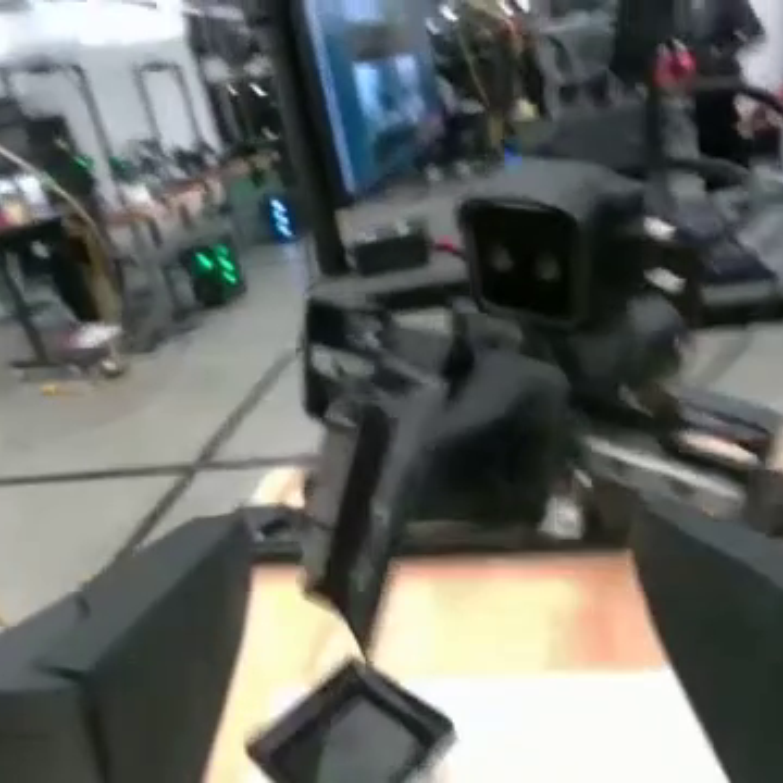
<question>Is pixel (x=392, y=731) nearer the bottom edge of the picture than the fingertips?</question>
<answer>Yes</answer>
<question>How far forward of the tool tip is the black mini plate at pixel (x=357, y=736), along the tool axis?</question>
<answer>12.2 cm</answer>
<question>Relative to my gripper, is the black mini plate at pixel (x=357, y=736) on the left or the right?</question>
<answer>Left</answer>
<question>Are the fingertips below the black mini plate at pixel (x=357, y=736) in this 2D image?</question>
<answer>No</answer>
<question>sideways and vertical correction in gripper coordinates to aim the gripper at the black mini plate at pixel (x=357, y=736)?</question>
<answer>Left: 1.6 cm, then down: 16.9 cm</answer>
